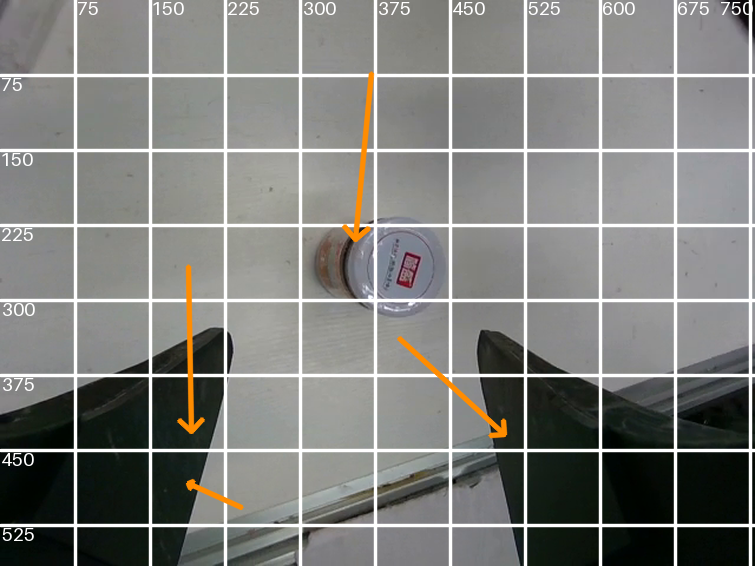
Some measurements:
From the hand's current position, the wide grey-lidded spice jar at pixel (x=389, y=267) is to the right.
